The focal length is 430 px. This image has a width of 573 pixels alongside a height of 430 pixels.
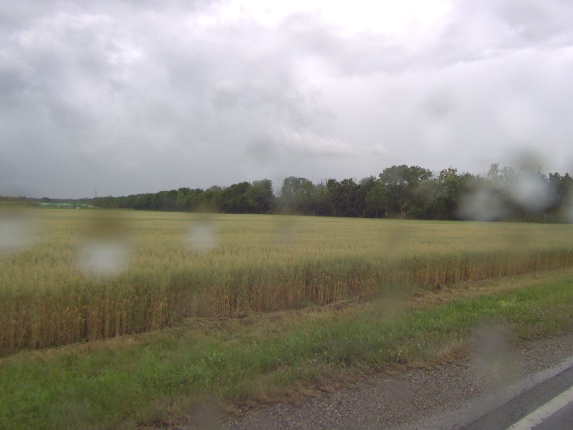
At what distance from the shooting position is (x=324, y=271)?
915 cm

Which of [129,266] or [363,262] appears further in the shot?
[363,262]

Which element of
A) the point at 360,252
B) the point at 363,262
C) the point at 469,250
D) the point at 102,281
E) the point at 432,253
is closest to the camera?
the point at 102,281

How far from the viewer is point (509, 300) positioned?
7856 millimetres

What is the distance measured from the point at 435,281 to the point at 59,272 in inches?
348

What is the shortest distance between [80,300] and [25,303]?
26.9 inches

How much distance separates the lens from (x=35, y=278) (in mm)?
6389

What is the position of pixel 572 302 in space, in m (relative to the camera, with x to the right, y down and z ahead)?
(4.93, 1.45, 7.12)

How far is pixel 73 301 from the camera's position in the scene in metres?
6.38

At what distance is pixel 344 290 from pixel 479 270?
19.3 ft

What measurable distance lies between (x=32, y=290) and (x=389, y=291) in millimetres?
7134

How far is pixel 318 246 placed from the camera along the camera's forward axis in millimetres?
12240

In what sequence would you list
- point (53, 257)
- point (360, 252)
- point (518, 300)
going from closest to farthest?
point (518, 300) → point (53, 257) → point (360, 252)

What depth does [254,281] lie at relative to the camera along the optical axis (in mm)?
8005

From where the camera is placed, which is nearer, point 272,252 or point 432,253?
point 272,252

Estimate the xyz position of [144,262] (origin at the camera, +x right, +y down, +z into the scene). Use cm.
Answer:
(-253, 82, 776)

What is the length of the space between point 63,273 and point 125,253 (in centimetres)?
210

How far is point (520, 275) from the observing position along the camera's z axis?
1346 centimetres

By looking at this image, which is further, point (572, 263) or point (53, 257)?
point (572, 263)

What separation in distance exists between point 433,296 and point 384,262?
145 centimetres

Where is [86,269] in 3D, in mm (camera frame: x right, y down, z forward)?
(-3309, 861, 7237)

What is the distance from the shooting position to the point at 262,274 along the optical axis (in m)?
7.96

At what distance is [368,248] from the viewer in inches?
450
